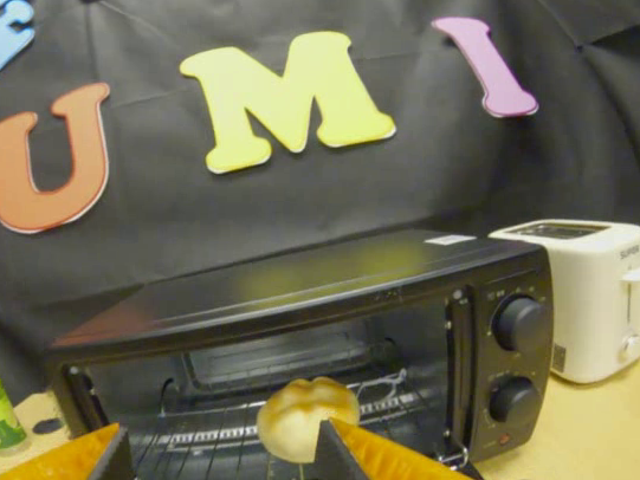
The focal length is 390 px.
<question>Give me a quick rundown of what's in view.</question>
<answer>A black toaster oven with two knobs sits on a light tabletop, with a white toaster to its right and a bread roll at the oven opening. Colorful cutout letters hang on a black sheet behind them. Orange-tipped gripper fingers poke in from the bottom edge.</answer>
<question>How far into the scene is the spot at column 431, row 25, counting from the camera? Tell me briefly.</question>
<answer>The depth of the spot at column 431, row 25 is 70.8 cm.</answer>
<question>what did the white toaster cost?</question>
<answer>Can't tell its price from a photo.</answer>
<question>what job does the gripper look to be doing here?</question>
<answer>It looks like it's moving a bread roll into or out of the toaster oven.</answer>
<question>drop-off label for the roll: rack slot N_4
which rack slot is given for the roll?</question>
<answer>The label gives rack slot N_4.</answer>
